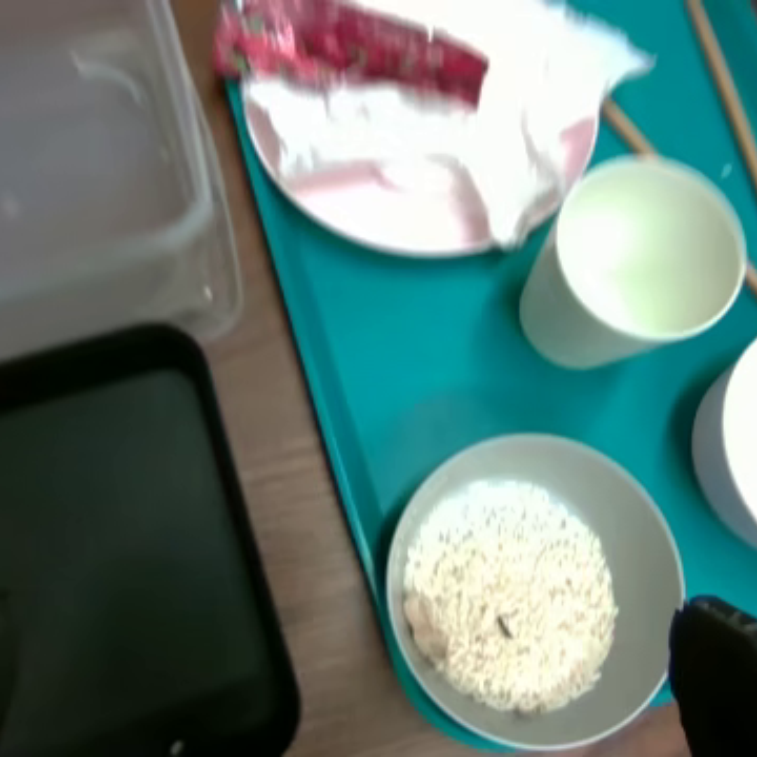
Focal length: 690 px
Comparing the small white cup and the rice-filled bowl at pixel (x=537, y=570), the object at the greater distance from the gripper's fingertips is the small white cup.
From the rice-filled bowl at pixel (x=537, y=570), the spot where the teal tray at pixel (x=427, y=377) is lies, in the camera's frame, 5 centimeters to the left, 9 centimeters up and 3 centimeters forward.
